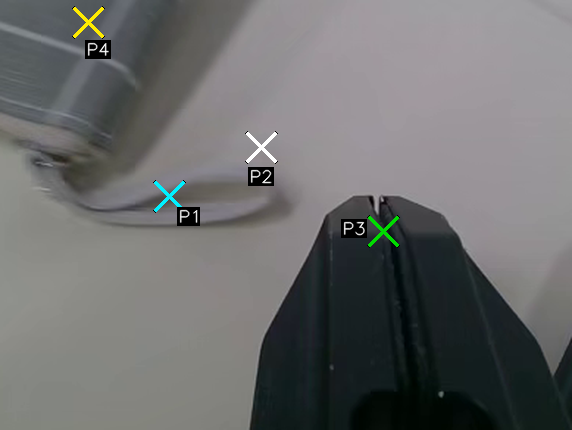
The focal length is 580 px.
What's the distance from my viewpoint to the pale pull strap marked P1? 16.3 centimeters
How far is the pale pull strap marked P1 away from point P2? 3.1 centimeters
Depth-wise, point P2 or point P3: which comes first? point P3
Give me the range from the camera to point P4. 16.7 centimeters
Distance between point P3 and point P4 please 12.8 centimeters
